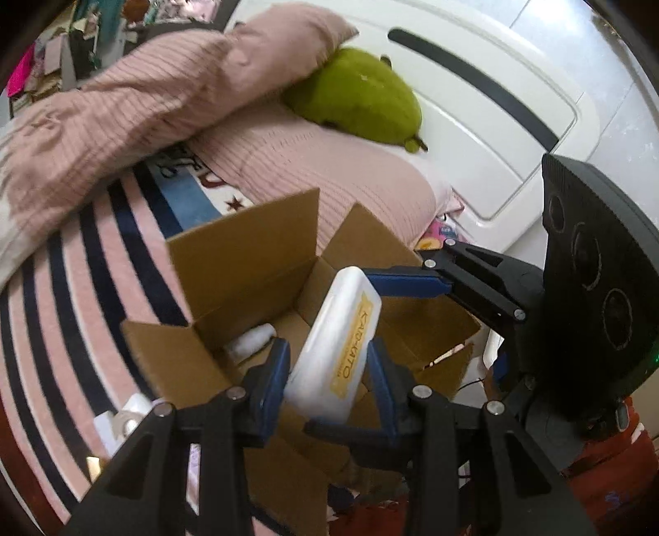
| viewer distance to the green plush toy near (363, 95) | 420 mm |
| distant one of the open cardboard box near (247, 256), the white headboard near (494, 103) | the white headboard |
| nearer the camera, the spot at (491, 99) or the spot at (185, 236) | the spot at (185, 236) |
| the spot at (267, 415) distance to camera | 75 mm |
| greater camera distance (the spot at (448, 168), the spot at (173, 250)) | the spot at (448, 168) |
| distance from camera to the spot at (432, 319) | 194 mm |
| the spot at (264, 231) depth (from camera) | 178 mm |
